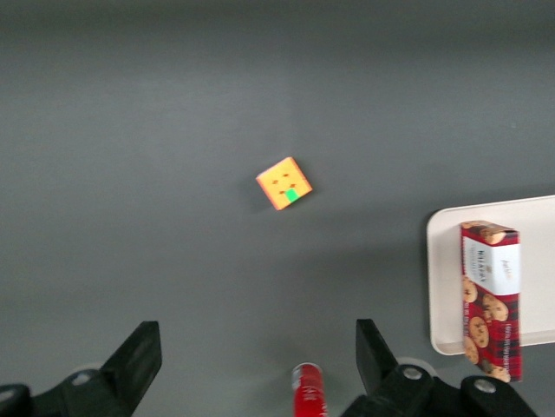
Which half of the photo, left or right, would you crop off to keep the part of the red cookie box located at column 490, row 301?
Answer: Left
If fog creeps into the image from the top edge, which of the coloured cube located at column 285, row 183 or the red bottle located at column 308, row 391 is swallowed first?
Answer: The coloured cube
